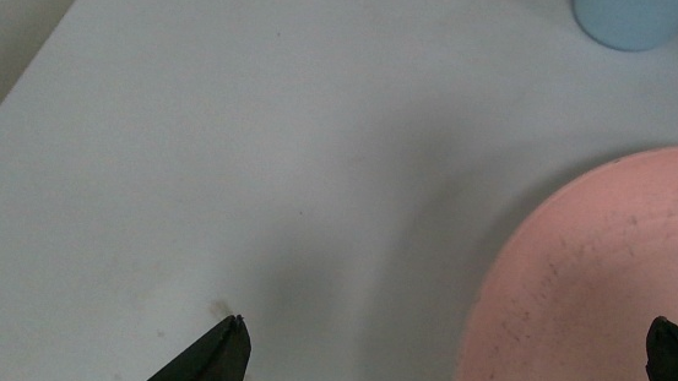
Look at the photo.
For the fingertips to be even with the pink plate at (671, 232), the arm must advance 0.100 m.
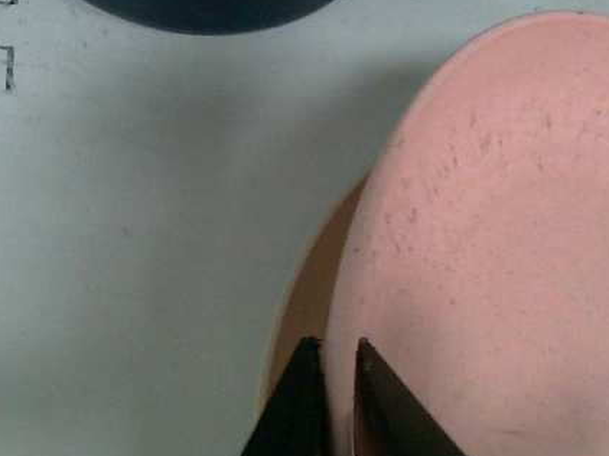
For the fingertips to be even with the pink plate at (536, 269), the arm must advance 0.050 m.
